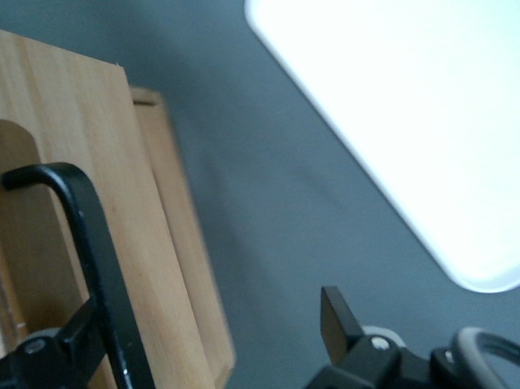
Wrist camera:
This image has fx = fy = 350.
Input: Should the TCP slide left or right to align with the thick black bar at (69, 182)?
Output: left
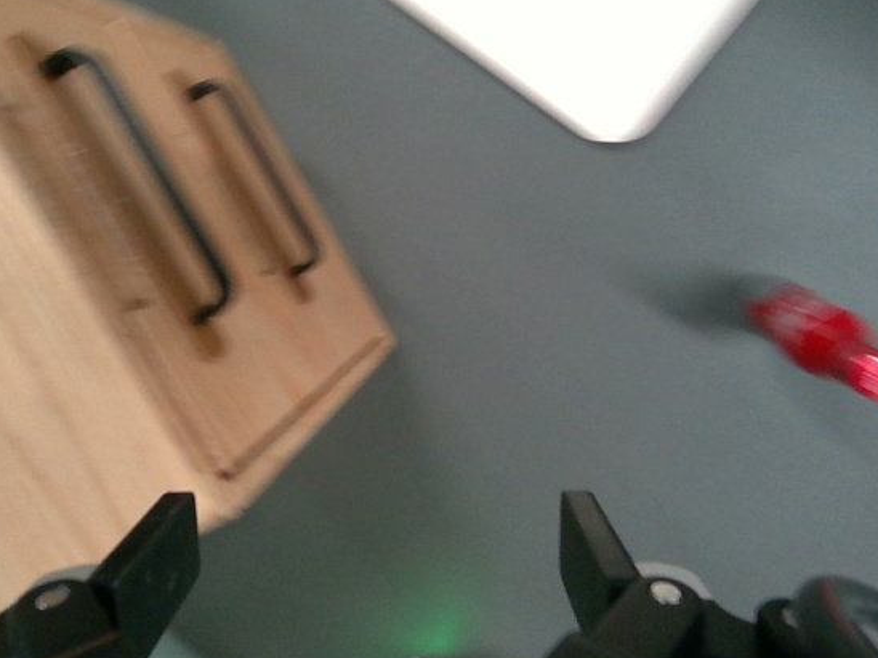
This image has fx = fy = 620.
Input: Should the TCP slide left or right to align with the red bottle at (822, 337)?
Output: right
